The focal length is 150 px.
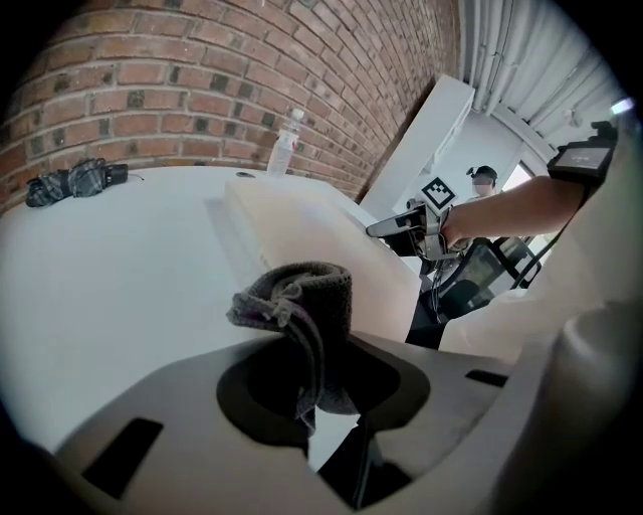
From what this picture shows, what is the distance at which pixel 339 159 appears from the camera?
29.22 inches

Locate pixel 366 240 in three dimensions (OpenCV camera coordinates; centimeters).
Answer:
(8.7, -3.2, 28.1)

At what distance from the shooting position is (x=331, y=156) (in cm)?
68.6

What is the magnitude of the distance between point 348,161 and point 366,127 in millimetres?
222

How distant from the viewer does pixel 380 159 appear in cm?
102.8

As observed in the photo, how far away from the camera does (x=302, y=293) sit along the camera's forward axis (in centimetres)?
7.0

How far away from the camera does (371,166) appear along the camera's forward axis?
102.3 cm

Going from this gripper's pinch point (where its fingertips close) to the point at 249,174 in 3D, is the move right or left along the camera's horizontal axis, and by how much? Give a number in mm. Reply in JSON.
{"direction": "left", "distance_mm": 226}

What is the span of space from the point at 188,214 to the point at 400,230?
1.267 ft

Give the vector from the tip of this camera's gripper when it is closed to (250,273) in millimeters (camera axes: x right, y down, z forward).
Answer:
(-99, -33, 78)

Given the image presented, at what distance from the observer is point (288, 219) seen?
7.79 inches

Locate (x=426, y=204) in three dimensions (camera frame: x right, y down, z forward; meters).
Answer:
(0.199, -0.100, 0.243)

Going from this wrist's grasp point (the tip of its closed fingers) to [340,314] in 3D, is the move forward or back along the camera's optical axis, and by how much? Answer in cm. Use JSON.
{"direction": "back", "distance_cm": 3.4}

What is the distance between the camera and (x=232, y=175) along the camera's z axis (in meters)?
0.359

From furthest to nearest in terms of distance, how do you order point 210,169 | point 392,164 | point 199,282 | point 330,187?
point 392,164 > point 330,187 > point 210,169 > point 199,282

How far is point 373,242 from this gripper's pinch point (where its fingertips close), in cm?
21.9

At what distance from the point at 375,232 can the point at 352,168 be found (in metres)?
0.793

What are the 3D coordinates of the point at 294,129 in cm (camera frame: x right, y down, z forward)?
(-7.6, -38.8, 37.4)

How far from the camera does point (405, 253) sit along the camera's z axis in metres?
0.304

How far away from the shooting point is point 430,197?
0.240 m

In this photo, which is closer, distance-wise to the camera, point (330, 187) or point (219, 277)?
point (219, 277)

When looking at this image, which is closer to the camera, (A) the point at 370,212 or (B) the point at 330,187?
(B) the point at 330,187

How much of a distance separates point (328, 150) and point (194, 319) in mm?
797

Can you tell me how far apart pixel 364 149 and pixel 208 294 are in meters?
1.059

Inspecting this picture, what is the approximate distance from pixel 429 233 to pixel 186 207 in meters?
0.446

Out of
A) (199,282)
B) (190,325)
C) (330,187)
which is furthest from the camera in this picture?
(330,187)

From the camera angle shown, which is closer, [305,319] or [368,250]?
[305,319]
